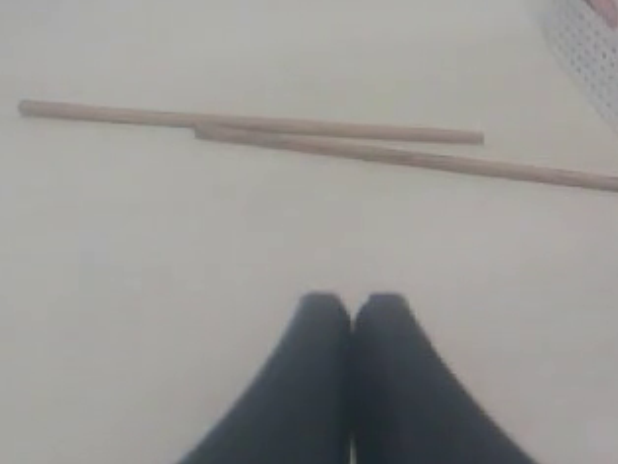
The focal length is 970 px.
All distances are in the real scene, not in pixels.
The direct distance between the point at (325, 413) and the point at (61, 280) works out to 0.338 m.
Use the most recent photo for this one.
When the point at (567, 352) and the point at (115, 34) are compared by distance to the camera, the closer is the point at (567, 352).
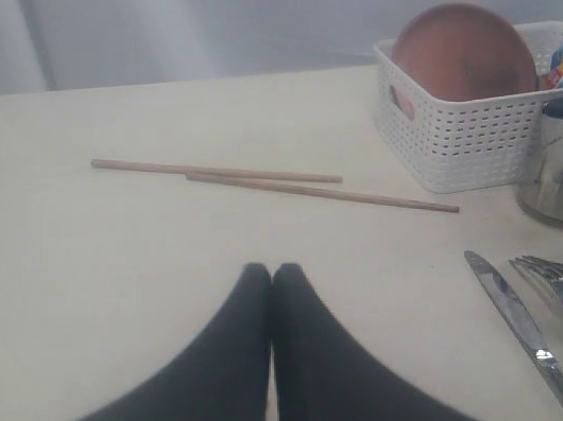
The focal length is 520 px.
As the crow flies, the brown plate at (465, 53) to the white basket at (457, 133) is 0.094 m.
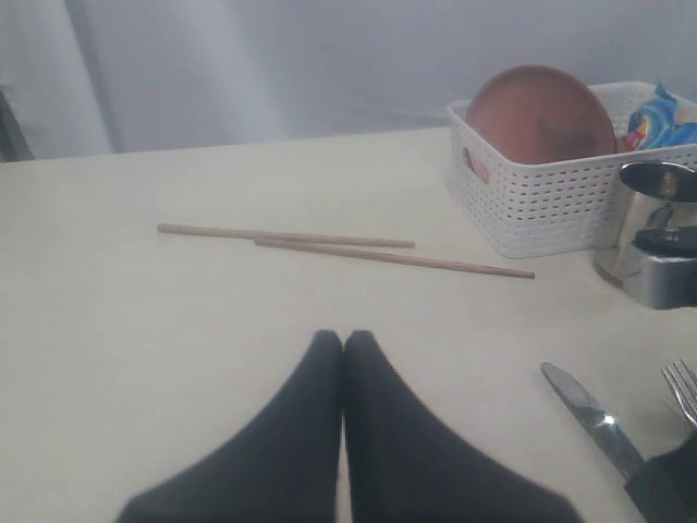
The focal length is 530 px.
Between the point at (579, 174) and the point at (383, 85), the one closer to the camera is the point at (579, 174).
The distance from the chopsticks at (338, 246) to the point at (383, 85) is 0.339 m.
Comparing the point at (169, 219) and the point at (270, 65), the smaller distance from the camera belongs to the point at (169, 219).
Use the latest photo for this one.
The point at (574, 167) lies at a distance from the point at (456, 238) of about 0.117 m.
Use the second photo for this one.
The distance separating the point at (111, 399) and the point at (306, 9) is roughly 0.567 m.
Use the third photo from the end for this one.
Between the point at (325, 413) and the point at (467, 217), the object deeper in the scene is the point at (467, 217).
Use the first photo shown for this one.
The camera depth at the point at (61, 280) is 0.410 m.
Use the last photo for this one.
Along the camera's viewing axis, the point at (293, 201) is 0.556 m out.
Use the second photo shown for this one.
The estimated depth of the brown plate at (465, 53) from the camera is 0.470 m.
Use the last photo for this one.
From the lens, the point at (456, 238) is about 0.486 m away.
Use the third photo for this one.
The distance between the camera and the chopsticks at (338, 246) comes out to 0.480 m.
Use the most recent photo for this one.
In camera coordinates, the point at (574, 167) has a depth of 0.415 m.
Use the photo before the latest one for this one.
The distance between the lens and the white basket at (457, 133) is 0.425 m.
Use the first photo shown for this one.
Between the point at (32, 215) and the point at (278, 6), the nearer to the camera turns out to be the point at (32, 215).
